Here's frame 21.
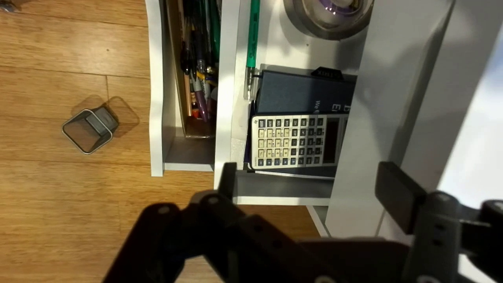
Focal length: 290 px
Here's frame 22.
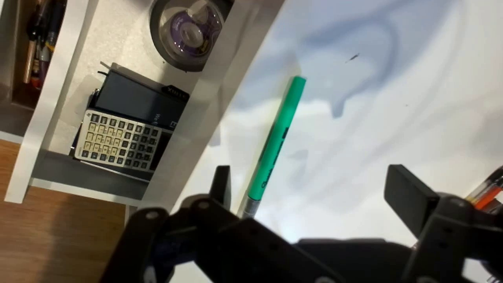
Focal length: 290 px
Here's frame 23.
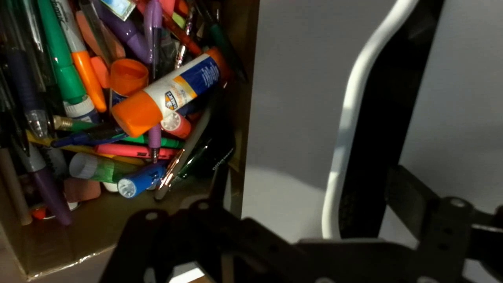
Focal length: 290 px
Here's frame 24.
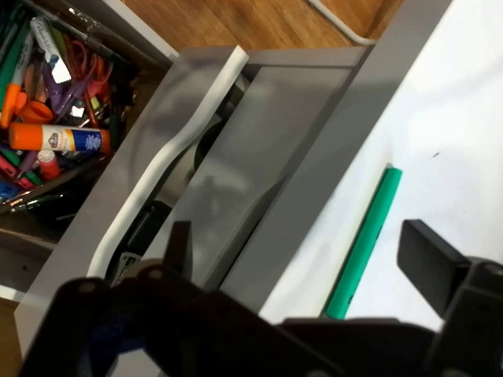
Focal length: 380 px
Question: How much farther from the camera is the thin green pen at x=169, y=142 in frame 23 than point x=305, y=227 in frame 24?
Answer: 6.7 cm

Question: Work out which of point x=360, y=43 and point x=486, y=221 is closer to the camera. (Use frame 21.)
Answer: point x=486, y=221

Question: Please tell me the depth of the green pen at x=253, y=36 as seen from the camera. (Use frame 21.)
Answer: 33.2 cm

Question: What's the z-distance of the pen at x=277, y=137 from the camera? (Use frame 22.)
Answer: 19.6 cm

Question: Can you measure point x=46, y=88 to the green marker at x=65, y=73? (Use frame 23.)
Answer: 2.2 cm

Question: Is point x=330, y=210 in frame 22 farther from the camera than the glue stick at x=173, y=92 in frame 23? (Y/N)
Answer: Y

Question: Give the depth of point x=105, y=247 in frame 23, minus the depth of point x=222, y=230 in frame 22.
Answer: 12.9 cm

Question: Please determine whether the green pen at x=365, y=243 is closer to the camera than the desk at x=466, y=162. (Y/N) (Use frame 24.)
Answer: Y

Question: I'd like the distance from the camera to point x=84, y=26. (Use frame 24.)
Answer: 38.0 cm

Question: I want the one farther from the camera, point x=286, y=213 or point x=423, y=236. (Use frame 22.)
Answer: point x=286, y=213

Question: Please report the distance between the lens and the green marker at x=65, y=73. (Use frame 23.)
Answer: 21.7 cm

